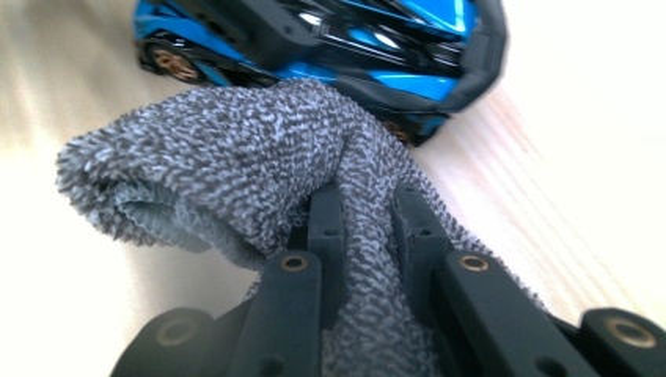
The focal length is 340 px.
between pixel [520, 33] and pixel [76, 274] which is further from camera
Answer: Depth comparison of pixel [520, 33] and pixel [76, 274]: the farther is pixel [520, 33].
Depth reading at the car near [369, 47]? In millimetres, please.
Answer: The car near [369, 47] sits 119 mm from the camera.
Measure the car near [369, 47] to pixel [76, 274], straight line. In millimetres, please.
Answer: Going straight from the car near [369, 47] to pixel [76, 274] covers 131 mm.
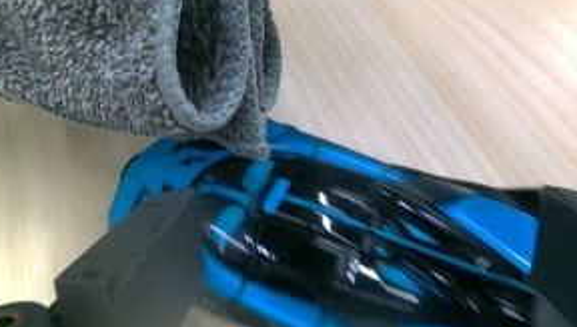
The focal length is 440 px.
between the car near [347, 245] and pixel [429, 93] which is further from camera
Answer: Depth comparison of the car near [347, 245] and pixel [429, 93]: the farther is pixel [429, 93].
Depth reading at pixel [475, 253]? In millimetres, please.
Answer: Pixel [475, 253] sits 116 mm from the camera.
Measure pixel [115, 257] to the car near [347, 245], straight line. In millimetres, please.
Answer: Going straight from pixel [115, 257] to the car near [347, 245] covers 69 mm.
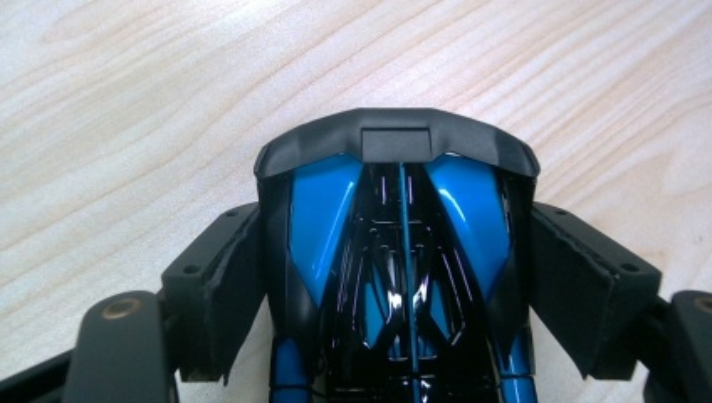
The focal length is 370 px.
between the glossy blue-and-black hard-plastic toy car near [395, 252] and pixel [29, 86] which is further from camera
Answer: Depth comparison of the glossy blue-and-black hard-plastic toy car near [395, 252] and pixel [29, 86]: the farther is pixel [29, 86].
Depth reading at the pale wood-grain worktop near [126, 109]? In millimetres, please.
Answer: The pale wood-grain worktop near [126, 109] sits 122 mm from the camera.
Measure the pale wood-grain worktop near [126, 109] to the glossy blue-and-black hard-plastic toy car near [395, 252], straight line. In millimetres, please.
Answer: Going straight from the pale wood-grain worktop near [126, 109] to the glossy blue-and-black hard-plastic toy car near [395, 252] covers 105 mm.
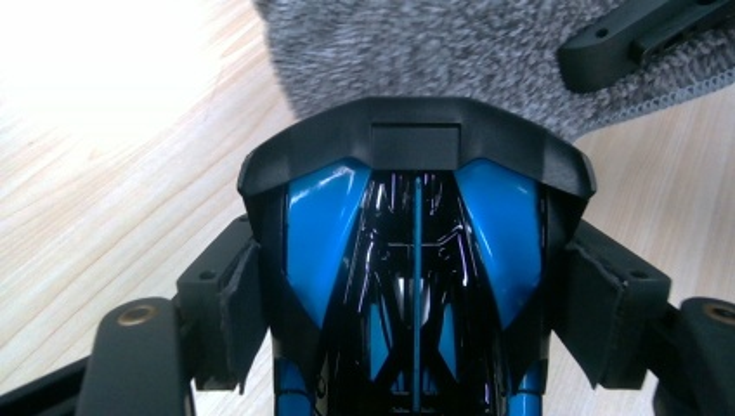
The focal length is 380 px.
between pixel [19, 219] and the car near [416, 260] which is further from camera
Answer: Depth comparison of pixel [19, 219] and the car near [416, 260]: the farther is pixel [19, 219].
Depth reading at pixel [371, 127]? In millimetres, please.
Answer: Pixel [371, 127] sits 69 mm from the camera.
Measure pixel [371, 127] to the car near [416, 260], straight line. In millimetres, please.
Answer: Going straight from pixel [371, 127] to the car near [416, 260] covers 26 mm.
